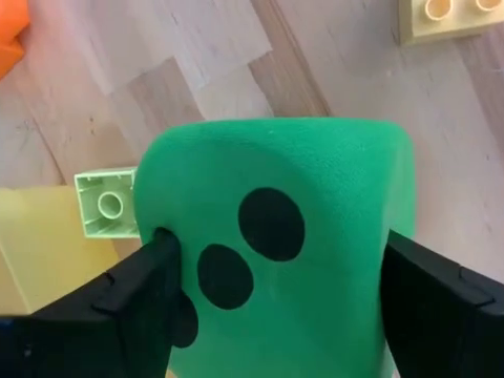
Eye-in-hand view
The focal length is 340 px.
Once the photo is flipped left to right, which side of the frame holds the pale green block @ 105,184, left or right?
(A) right
(B) left
Answer:
(A)
Should the camera swing right or left to carry the pale green block @ 105,184 away from the centre of the view?
(A) left
(B) right
Answer:
(B)
Suppose the image is mirrored top-to-bottom; is the pale yellow block @ 434,20 then positioned higher in it than the pale green block @ 105,184?
(A) yes
(B) no
Answer:
(B)
